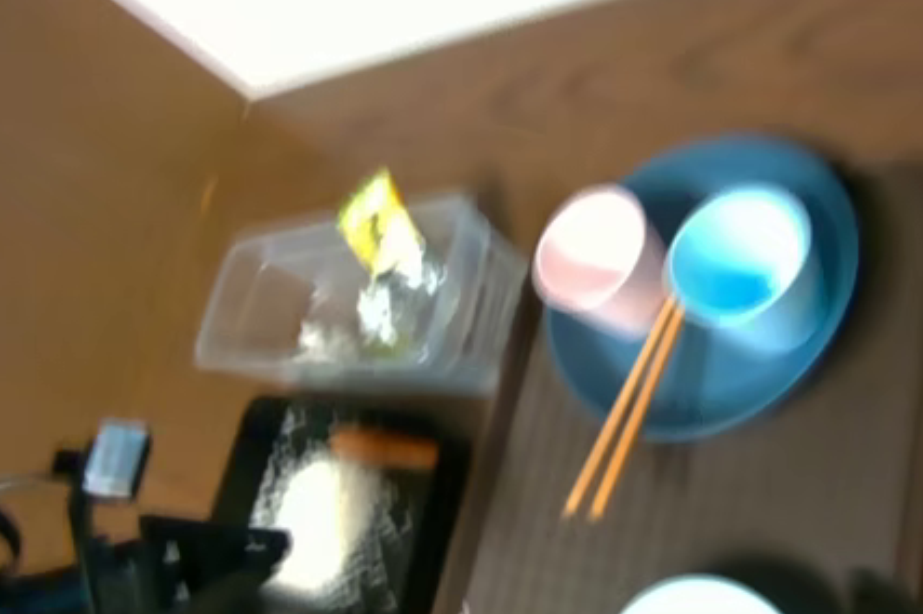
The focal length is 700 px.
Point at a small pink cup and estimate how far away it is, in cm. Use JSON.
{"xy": [597, 262], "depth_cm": 45.8}
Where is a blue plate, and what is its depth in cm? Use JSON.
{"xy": [723, 383], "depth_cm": 44.6}
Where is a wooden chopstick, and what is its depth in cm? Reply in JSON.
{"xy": [645, 372], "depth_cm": 43.6}
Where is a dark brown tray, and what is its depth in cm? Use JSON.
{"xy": [803, 489], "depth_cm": 40.1}
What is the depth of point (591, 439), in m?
0.492
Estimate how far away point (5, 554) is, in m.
0.388
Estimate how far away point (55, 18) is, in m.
0.828
